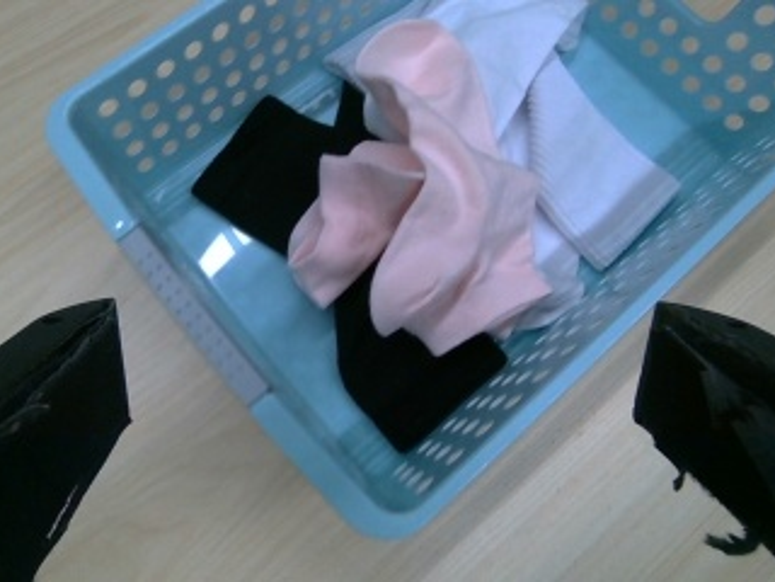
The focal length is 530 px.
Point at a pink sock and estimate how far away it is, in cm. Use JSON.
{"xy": [458, 280], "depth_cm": 22.4}
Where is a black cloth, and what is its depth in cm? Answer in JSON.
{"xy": [408, 386], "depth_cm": 25.4}
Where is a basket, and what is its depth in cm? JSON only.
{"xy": [715, 83], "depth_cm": 27.5}
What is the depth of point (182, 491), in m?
0.25
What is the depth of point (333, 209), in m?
0.24
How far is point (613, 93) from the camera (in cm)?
30.6
